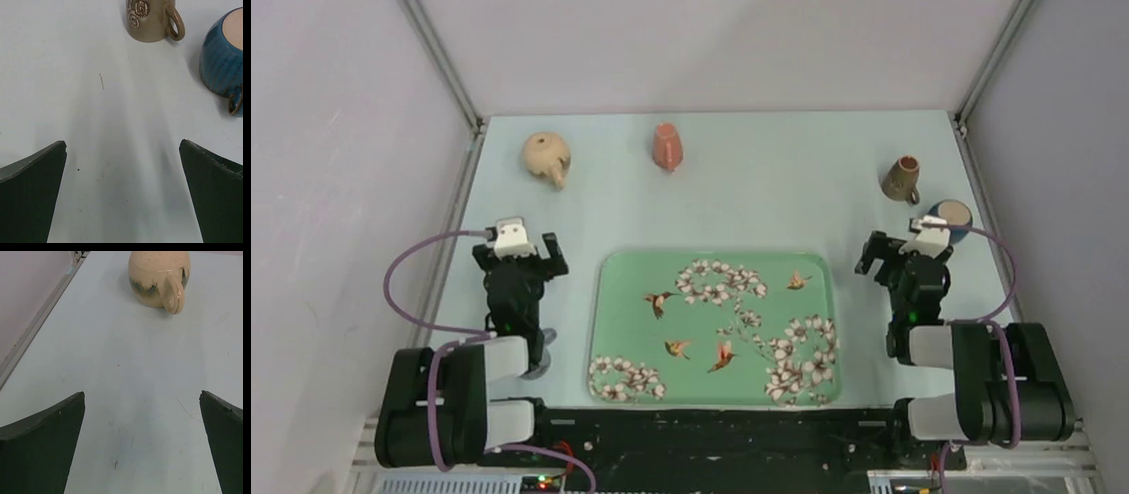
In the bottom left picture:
Along the camera's viewing axis, the beige mug @ 158,276 is 29 centimeters out.
To grasp the beige mug @ 158,276, the jaws have to slide right.
